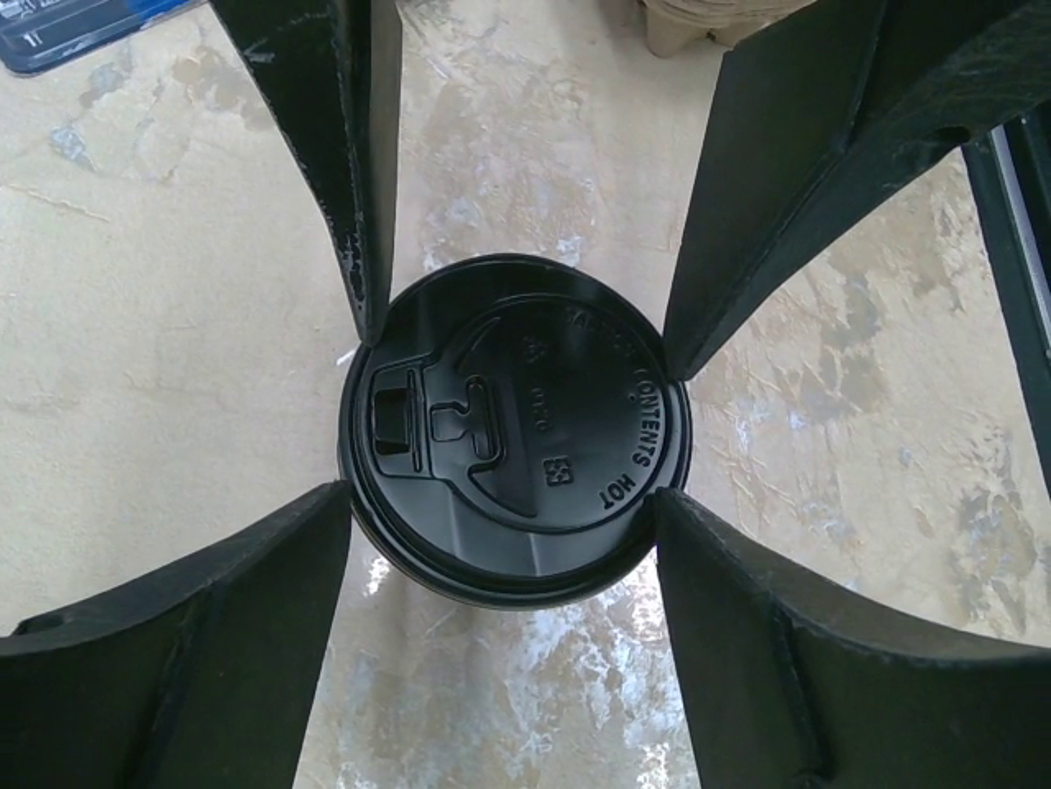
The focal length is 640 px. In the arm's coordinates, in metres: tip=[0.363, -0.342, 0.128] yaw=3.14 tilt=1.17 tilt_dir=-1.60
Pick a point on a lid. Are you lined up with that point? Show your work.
Lid: pixel (513, 423)
Spot straight below the gripper: (500, 505)
Offset right in the picture ≈ 0.003 m
Offset up in the picture ≈ 0.019 m
Picture right, in the arm's axes = (cos(yaw), sin(yaw)) = (cos(3.14), sin(3.14)) = (-1.000, 0.002)
Picture up, in the arm's axes = (-sin(yaw), cos(yaw)) = (-0.002, -1.000)
Move = offset right × picture right + offset up × picture up = 0.003 × (-1.000, 0.002) + 0.019 × (-0.002, -1.000) = (-0.003, -0.019) m
Target = tip + move = (0.363, -0.342) + (-0.003, -0.019) = (0.360, -0.361) m
Length of the move = √((-0.003)² + (-0.019)²) = 0.019 m
Lined up (within 0.02 m)? 0.019 < 0.02, so yes
